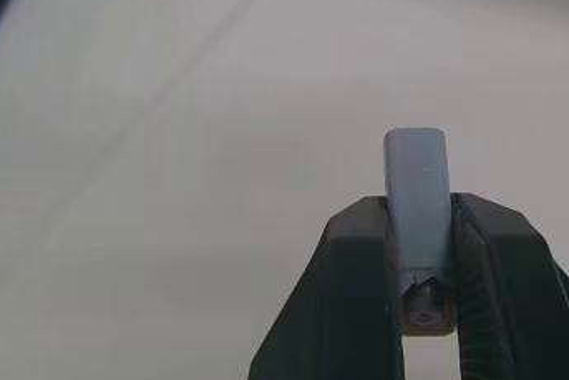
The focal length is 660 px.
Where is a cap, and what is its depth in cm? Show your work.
Location: (418, 201)
Edges: (415, 127), (424, 336)
Size in pixels = sqrt((424 - 415)**2 + (336 - 127)**2) = 209 px
Real size ~ 3.0 cm
Distance = focal length * real size / size in pixels = 660 * 3.0 / 209 = 9.5 cm
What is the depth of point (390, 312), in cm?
6.8
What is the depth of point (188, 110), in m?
0.235
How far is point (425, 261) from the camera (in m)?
0.089
